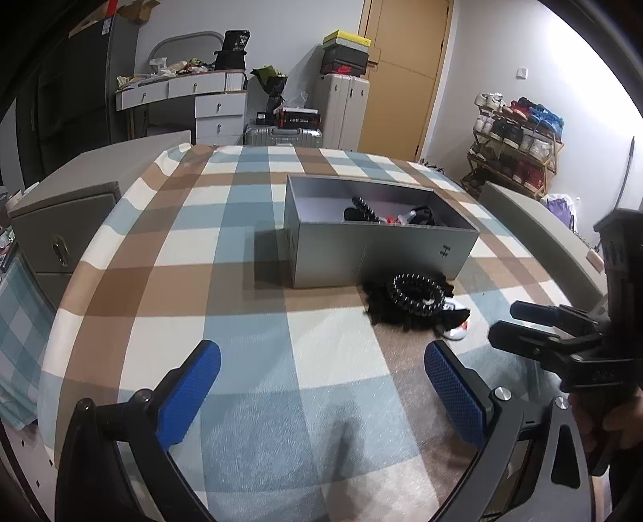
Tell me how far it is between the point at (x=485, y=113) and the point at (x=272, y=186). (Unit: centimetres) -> 181.3
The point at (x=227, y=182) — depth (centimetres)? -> 36.1
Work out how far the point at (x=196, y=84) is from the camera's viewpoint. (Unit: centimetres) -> 106.6
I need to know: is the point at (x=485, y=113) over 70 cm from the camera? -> yep
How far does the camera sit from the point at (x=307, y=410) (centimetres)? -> 13.4
